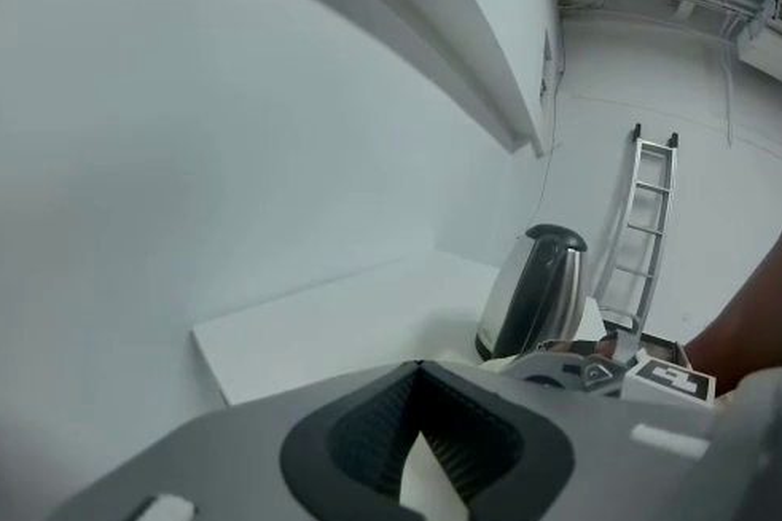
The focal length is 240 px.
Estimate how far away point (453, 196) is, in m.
0.940
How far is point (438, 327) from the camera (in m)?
0.432
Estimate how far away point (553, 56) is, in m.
1.471
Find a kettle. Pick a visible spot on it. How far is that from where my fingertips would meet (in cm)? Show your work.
Where the fingertips would meet: at (438, 360), depth ≈ 11.0 cm
Kettle: at (535, 290), depth ≈ 27.6 cm
Ahead = object depth - fingertip depth = 27.6 - 11.0 = 16.6 cm
Right of the fingertips ≈ 13.1 cm
Down from the fingertips ≈ -0.3 cm
Distance = √(ahead² + right² + down²) = √(16.6² + 13.1² + (-0.3)²) = 21.1 cm
